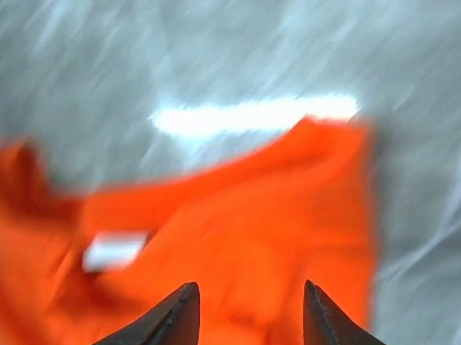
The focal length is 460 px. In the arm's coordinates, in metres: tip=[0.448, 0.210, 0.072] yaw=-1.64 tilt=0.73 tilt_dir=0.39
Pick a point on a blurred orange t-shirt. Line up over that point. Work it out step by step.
Blurred orange t-shirt: at (233, 218)
Going straight down, the gripper lands at: (296, 258)
Gap right in the picture ≈ -0.027 m
Gap up in the picture ≈ 0.016 m
Picture right, in the arm's axes = (cos(yaw), sin(yaw)) = (cos(-1.64), sin(-1.64)) = (-0.069, -0.998)
Picture up, in the arm's axes = (-sin(yaw), cos(yaw)) = (0.998, -0.069)
Move = gap right * picture right + gap up * picture up = -0.027 * (-0.069, -0.998) + 0.016 * (0.998, -0.069) = (0.018, 0.026) m
New position = tip + move = (0.448, 0.210) + (0.018, 0.026) = (0.466, 0.236) m
Length of the move = sqrt(0.018^2 + 0.026^2) = 0.032 m
Lined up to begin with (within 0.02 m)? 0.032 >= 0.02, so no
